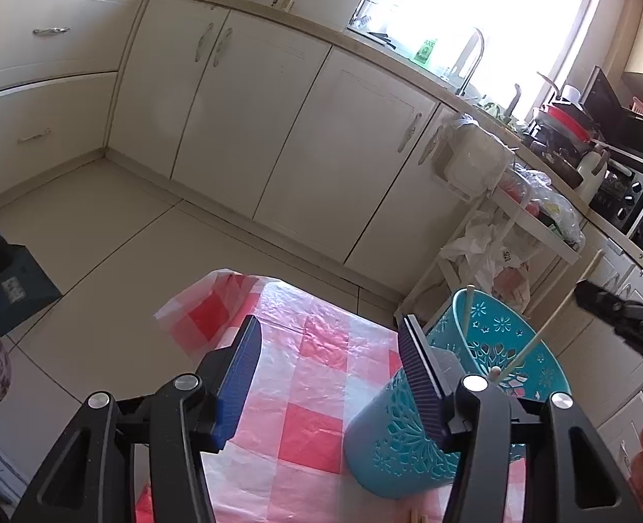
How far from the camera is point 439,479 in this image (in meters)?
0.171

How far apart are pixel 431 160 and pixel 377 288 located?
54.8cm

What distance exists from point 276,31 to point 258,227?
70.9cm

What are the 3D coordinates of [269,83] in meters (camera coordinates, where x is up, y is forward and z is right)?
(0.568, 0.879, -0.170)

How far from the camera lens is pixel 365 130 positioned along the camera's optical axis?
922 mm

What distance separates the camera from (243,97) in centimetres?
91.3

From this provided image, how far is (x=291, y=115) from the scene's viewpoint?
36.59 inches

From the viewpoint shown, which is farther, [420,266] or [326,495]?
[420,266]

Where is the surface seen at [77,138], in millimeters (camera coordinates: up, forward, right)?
(447, 851, -936)

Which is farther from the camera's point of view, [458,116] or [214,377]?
[458,116]

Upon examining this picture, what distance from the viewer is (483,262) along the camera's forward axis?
2.615ft

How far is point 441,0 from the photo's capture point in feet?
3.423

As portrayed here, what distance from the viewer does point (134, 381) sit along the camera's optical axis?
1.887ft

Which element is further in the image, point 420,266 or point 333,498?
point 420,266

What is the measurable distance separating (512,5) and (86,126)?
81.96 inches

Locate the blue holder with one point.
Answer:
(497, 360)

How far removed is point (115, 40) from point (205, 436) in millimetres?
1281

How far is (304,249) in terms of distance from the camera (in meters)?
1.195
